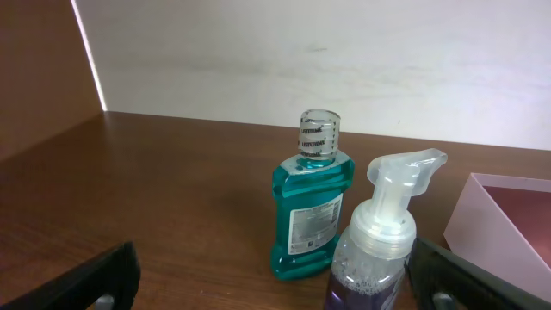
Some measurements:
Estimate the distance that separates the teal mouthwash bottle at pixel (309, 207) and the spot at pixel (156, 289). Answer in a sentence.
The Euclidean distance from the teal mouthwash bottle at pixel (309, 207) to the spot at pixel (156, 289) measures 17.6 cm.
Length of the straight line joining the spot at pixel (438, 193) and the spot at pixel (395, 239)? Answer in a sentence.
Going straight from the spot at pixel (438, 193) to the spot at pixel (395, 239) covers 31.5 cm.
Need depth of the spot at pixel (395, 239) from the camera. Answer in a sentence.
Looking through the camera, the spot at pixel (395, 239) is about 17.1 cm away.
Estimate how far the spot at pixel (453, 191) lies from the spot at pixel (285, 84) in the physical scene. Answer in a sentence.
From the spot at pixel (285, 84) to the spot at pixel (453, 191) it is 36.9 cm.
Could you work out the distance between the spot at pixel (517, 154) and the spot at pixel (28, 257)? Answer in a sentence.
The distance from the spot at pixel (517, 154) to the spot at pixel (28, 257) is 79.6 cm.
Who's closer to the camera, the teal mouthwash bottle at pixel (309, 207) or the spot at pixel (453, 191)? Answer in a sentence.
Of the spot at pixel (453, 191) and the teal mouthwash bottle at pixel (309, 207), the one nearer the lens is the teal mouthwash bottle at pixel (309, 207).
